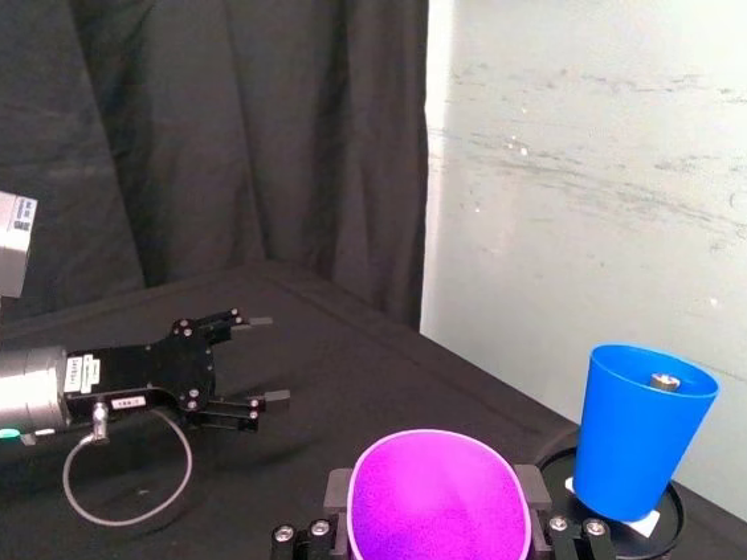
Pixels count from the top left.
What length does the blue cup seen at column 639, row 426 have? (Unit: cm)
Roughly 9.4 centimetres
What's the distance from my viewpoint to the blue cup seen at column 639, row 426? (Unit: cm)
Roughly 25.4 centimetres
